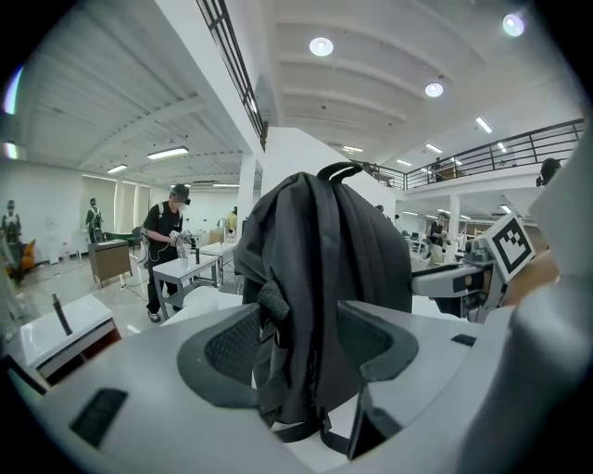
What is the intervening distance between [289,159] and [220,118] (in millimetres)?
2263

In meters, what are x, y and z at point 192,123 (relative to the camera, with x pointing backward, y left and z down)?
(-1.616, 1.734, -1.879)

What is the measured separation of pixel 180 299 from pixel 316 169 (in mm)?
3778

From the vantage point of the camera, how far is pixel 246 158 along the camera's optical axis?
2.55 m

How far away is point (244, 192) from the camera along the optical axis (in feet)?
8.48

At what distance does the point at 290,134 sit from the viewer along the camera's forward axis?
3.40m

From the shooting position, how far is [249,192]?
2621 millimetres

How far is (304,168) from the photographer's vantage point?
3.48m

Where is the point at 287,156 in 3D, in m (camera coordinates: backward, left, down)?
(-3.431, 0.236, -2.120)

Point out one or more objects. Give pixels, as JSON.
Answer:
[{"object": "backpack", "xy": [323, 277]}]

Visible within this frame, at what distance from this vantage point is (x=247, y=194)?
2595 millimetres

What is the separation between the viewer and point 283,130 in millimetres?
3370

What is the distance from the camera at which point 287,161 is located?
3.44m
